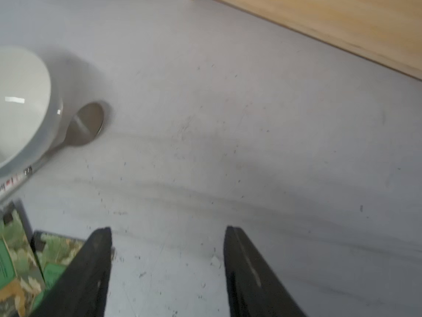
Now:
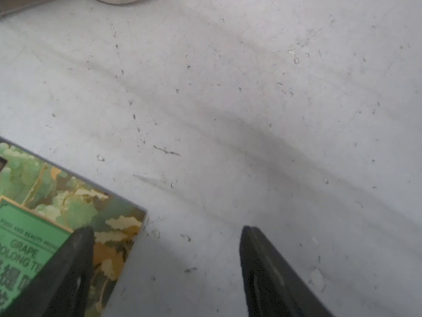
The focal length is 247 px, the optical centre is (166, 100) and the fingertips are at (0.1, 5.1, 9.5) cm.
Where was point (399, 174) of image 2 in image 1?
[257, 184]
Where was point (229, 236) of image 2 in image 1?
[160, 250]
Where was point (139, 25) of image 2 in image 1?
[97, 150]
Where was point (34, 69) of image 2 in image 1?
[51, 192]
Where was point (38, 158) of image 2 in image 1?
[59, 236]
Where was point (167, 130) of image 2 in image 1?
[119, 201]
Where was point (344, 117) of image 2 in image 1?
[216, 161]
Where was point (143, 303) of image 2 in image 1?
[121, 298]
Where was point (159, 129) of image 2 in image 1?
[115, 202]
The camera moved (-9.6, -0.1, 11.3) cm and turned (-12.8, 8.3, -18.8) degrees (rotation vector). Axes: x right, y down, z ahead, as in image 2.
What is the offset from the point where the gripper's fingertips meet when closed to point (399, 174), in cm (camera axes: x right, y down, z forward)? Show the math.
In image 1: (257, 184)
Lens distortion: small
Corrected for the turn = (257, 184) rotated by (12.8, -8.3, 18.8) degrees = (195, 142)
Parallax in x = 195 − 399 = -204 px
Pixels from centre = 195 − 166 = 29 px
Depth = (focal length × move right − pixels from centre × move ahead) ÷ parallax = (247 × (-9.6) − 29 × 11.3) ÷ (-204) = (-2371.2 − 327.7) ÷ (-204) = -2698.9 ÷ (-204) = 13.2 cm
Right of the camera ≈ 12.5 cm
Down from the camera ≈ 3.7 cm
From the fingertips = (right, down, depth) − fingertips = (12.5, 3.7, 13.2) − (0.1, 5.1, 9.5) = (12.4, -1.4, 3.7) cm
Between the fingers? no
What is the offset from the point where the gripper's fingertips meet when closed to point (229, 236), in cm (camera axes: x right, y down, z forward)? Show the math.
In image 1: (160, 250)
Lens distortion: small
Corrected for the turn = (160, 250) rotated by (12.8, -8.3, 18.8) degrees = (90, 172)
Parallax in x = 90 − 229 = -139 px
Pixels from centre = 90 − 166 = -76 px
Depth = (focal length × move right − pixels from centre × move ahead) ÷ parallax = (247 × (-9.6) − (-76) × 11.3) ÷ (-139) = (-2371.2 − (-858.8)) ÷ (-139) = -1512.4 ÷ (-139) = 10.9 cm
Right of the camera ≈ 2.7 cm
Down from the camera ≈ 5.6 cm
From the fingertips = (right, down, depth) − fingertips = (2.7, 5.6, 10.9) − (0.1, 5.1, 9.5) = (2.6, 0.5, 1.4) cm
Between the fingers? maybe
